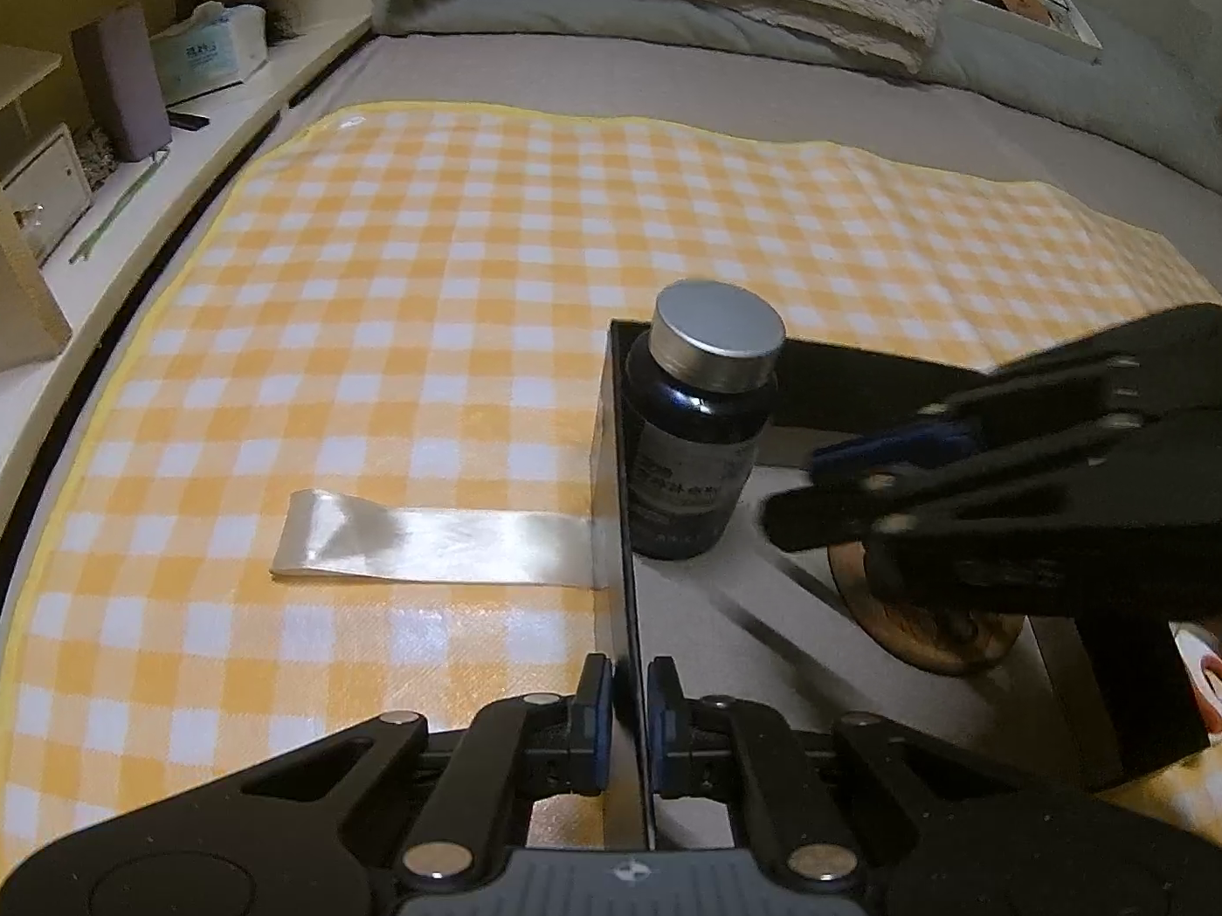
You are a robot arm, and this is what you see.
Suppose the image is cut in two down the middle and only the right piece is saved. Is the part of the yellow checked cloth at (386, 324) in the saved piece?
no
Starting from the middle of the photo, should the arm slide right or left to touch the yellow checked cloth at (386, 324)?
left
